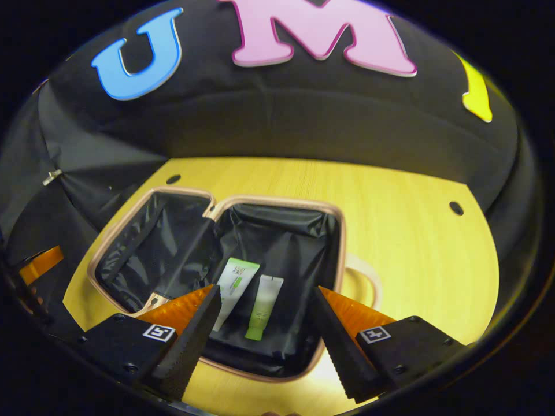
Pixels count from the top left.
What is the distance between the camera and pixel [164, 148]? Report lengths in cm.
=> 50.9 cm
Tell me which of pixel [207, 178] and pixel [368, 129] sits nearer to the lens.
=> pixel [368, 129]
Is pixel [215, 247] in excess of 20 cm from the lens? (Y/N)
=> Y
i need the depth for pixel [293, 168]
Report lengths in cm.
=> 51.7 cm
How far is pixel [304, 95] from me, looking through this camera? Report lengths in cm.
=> 31.5 cm
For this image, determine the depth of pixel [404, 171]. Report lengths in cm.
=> 44.2 cm
